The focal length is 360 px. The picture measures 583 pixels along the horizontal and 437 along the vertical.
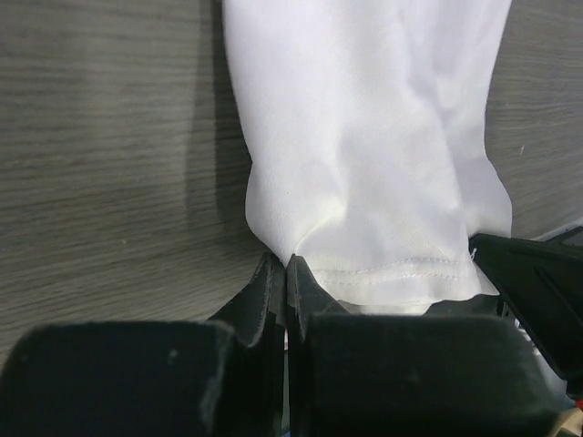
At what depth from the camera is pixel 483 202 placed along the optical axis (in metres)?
0.218

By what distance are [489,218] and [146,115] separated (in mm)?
196

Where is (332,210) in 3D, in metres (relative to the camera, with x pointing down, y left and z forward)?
(-0.005, -0.019, 0.176)

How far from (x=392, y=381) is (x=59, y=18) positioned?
138 millimetres

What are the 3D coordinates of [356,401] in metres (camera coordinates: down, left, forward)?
(0.015, -0.005, 0.030)

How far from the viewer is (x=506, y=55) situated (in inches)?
10.11

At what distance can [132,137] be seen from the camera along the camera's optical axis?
0.131m

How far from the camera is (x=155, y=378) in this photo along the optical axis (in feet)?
0.100

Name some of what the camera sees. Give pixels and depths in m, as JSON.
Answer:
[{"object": "white t-shirt", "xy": [364, 164], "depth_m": 0.182}]

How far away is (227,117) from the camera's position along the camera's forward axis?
5.90 inches

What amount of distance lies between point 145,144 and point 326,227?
0.088 meters

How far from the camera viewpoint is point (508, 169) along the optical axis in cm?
30.2

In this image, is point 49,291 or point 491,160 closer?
point 49,291

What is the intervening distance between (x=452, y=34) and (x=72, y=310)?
23.5cm

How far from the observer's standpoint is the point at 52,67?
0.112 m

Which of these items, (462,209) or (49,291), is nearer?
(49,291)

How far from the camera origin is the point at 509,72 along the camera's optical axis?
0.265 m

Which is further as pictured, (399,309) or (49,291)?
(399,309)
